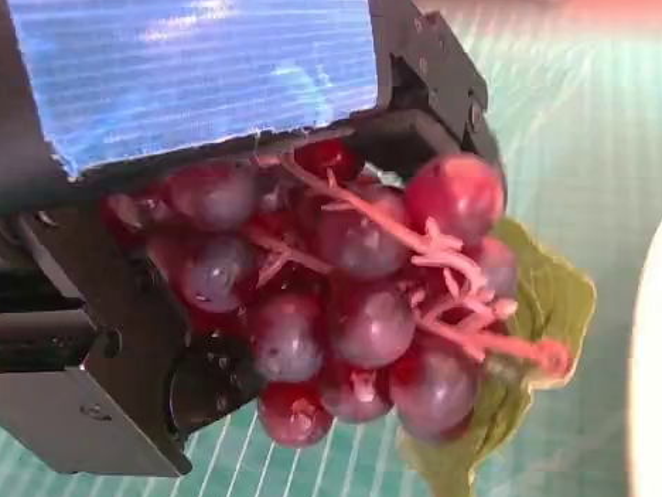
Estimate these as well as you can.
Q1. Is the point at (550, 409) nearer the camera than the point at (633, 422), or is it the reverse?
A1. the point at (633, 422)

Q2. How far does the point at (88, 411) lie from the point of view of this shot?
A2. 3.8 in

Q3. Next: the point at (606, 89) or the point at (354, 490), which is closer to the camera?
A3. the point at (354, 490)

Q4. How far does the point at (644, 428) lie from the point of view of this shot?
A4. 4.5 in

